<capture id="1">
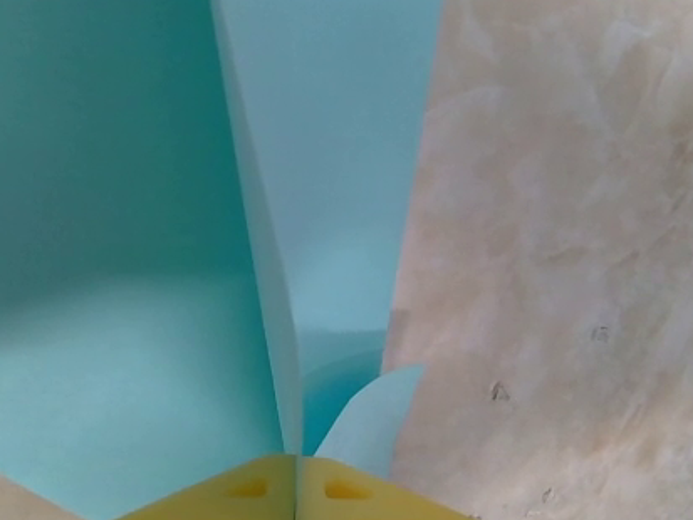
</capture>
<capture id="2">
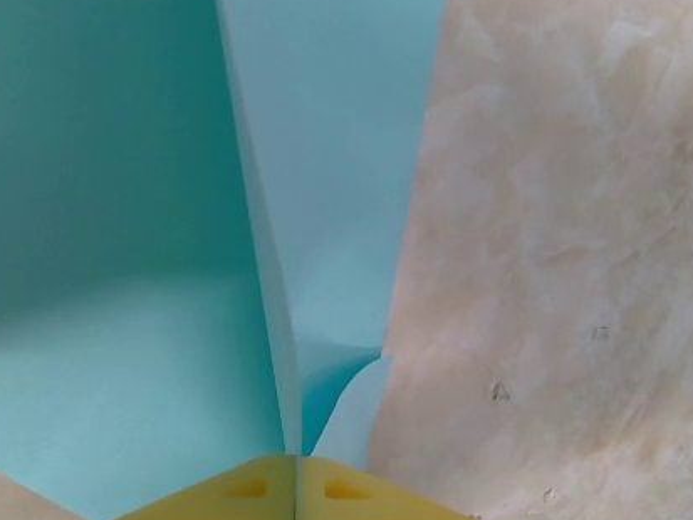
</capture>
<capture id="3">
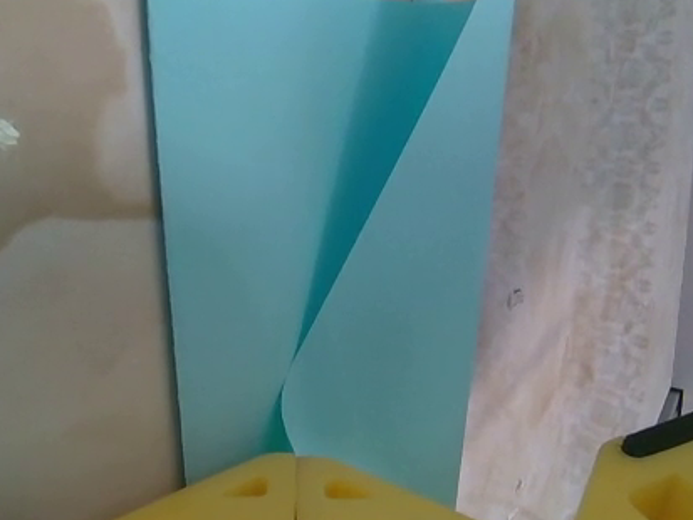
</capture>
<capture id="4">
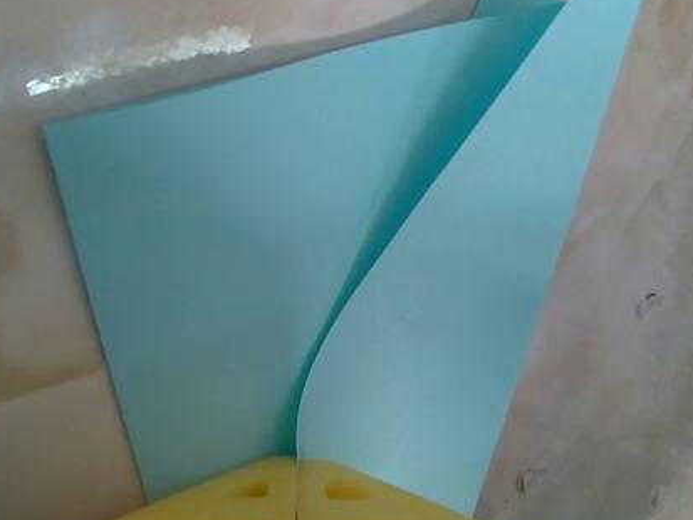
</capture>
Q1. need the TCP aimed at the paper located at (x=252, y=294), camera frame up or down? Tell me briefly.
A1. It's up.

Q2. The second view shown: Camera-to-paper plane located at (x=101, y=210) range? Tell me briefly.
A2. Depth: 10.5 centimeters.

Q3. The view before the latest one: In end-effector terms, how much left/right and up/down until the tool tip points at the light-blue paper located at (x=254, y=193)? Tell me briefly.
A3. Move the gripper 0.6 centimeters left and 3.9 centimeters up.

